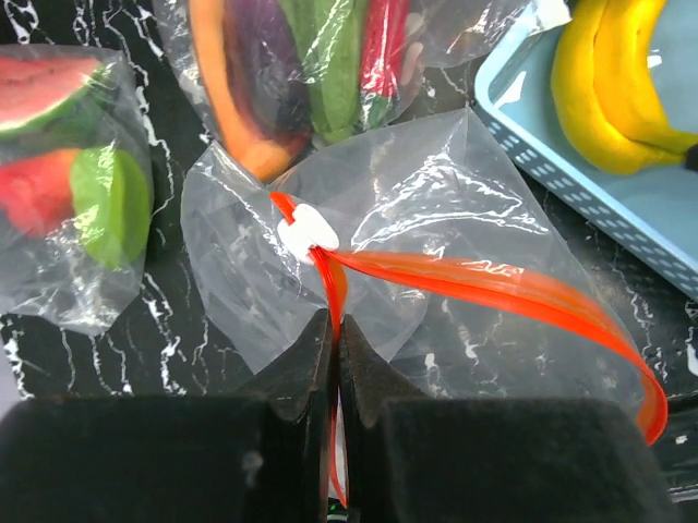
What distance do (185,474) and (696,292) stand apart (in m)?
0.36

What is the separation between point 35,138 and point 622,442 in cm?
39.8

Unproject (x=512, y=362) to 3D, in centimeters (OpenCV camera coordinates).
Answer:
(13.7, 7.8, 34.1)

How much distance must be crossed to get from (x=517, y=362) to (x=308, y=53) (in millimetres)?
280

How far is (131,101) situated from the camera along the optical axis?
1.134ft

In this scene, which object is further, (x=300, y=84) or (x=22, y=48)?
(x=22, y=48)

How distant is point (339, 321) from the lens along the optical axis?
0.425 feet

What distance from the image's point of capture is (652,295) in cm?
32.4

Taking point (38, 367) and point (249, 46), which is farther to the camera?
point (38, 367)

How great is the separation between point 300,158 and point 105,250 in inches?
6.49

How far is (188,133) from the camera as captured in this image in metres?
0.36

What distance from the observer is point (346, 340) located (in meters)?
0.11

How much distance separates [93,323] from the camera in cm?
32.3

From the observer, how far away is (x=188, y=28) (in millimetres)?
316

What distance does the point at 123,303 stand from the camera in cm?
34.8

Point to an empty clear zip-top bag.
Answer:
(436,184)

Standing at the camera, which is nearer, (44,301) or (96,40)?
(44,301)

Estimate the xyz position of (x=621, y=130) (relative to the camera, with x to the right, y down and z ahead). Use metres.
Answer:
(0.179, -0.086, 0.270)
